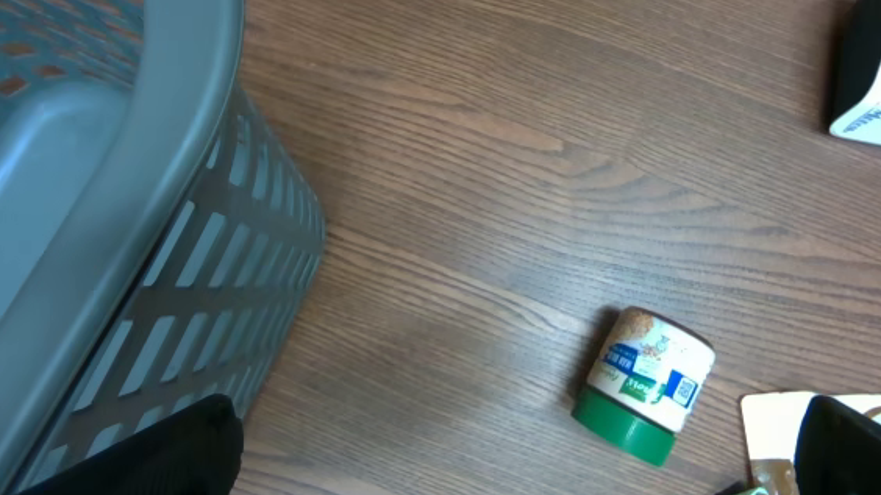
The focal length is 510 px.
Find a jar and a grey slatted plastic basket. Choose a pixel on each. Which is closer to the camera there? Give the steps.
Jar: pixel (638, 397), depth ≈ 30.6 cm
Grey slatted plastic basket: pixel (158, 217), depth ≈ 9.9 cm
Comparison: 9.9 < 30.6
Closer to the camera: grey slatted plastic basket
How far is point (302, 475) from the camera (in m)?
0.353
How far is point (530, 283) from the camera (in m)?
0.376
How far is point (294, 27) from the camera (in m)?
0.389
